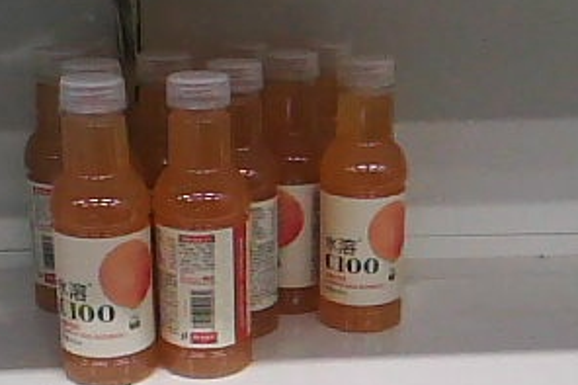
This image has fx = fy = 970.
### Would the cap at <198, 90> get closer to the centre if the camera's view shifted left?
yes

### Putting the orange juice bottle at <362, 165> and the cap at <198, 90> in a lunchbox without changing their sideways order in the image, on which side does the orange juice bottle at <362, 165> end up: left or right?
right

